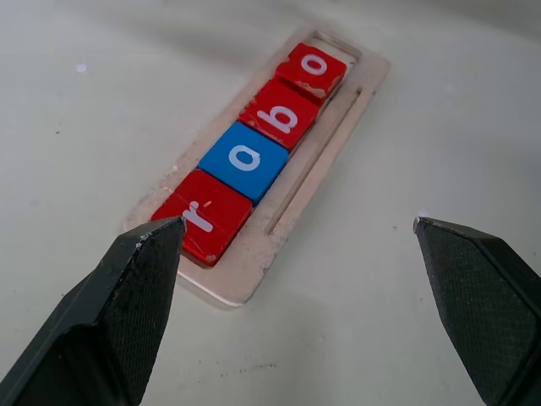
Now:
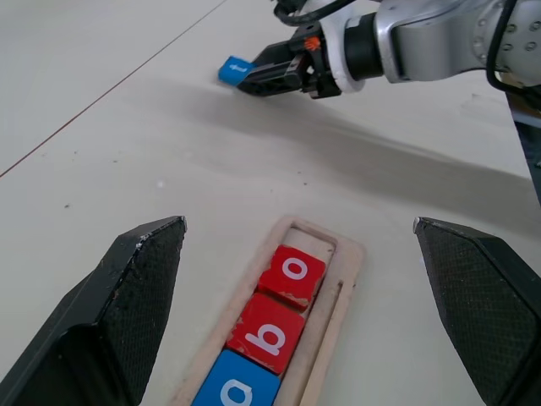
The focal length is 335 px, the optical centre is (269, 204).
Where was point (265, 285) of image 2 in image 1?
[281, 74]
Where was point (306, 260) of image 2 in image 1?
[327, 59]
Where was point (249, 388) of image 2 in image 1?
[257, 154]
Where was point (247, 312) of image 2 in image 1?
[261, 93]
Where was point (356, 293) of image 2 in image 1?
[375, 100]
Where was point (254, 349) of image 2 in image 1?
[265, 125]
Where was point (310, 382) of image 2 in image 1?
[319, 162]
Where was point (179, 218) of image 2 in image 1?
on the gripper
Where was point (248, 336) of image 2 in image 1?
[259, 113]
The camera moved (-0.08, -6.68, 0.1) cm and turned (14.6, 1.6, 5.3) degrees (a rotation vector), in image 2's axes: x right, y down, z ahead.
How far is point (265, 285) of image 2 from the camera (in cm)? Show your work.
Same point in image 1: (281, 74)
Lens distortion: small
Without the rotation = (281, 74) rotated by (-14.6, -1.6, -5.3) degrees = (264, 165)
Shift in y = 165 - 285 = -120 px
Pixels from centre = 165 - 204 = -39 px
Depth = (focal length × move down - pixels from centre × move ahead) / shift = (335 × (-6.68) - (-39) × 0.1) / (-120) = (-2237.8 - (-3.9)) / (-120) = -2233.9 / (-120) = 18.6 cm
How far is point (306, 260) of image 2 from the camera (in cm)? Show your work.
Same point in image 1: (327, 59)
Lens distortion: small
Without the rotation = (327, 59) rotated by (-14.6, -1.6, -5.3) degrees = (305, 149)
Shift in y = 149 - 260 = -111 px
Pixels from centre = 149 - 204 = -55 px
Depth = (focal length × move down - pixels from centre × move ahead) / shift = (335 × (-6.68) - (-55) × 0.1) / (-111) = (-2237.8 - (-5.5)) / (-111) = -2232.3 / (-111) = 20.1 cm
